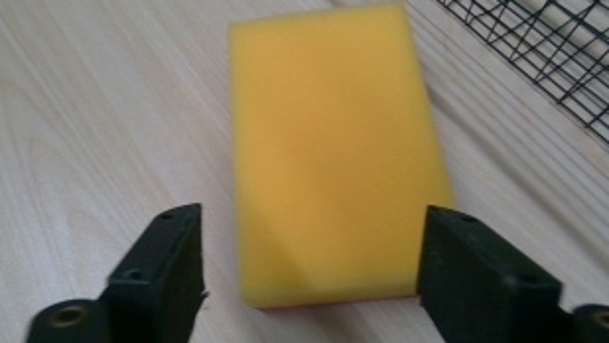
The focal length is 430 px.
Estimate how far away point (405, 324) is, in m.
0.15
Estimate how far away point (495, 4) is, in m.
0.19
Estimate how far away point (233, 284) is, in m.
0.16
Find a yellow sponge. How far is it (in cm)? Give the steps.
Location: (341, 176)
Endpoints: (235, 163), (436, 145)
Apparent size = sqrt((436 - 235)**2 + (163 - 145)**2) = 202 px
True size ~ 6.7 cm
Depth = focal length * true size / apparent size = 430 * 6.7 / 202 = 14.3 cm
